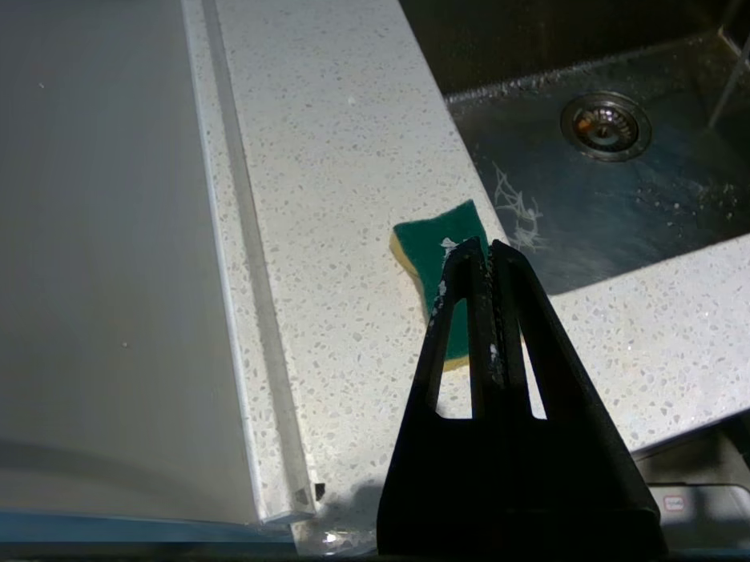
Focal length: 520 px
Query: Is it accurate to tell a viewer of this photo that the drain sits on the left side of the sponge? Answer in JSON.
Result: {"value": "no"}
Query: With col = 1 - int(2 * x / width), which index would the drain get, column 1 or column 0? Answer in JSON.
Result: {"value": "column 0"}
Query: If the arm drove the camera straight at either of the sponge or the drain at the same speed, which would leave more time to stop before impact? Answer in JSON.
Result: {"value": "the drain"}
